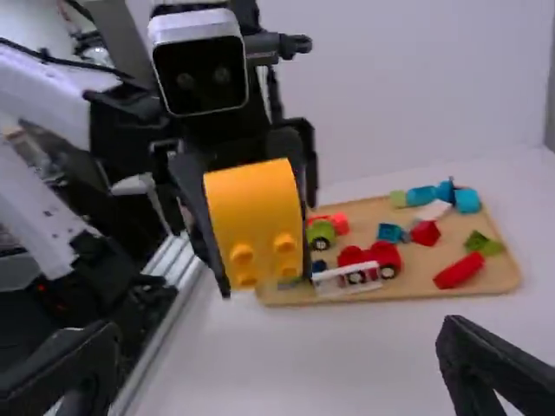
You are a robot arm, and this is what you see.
jaw tips to the yellow block forward along the approach axis = 3.8 cm
left/right shift for the yellow block = left: 0.9 cm
Cam-frame gripper up/down to face the yellow block = up
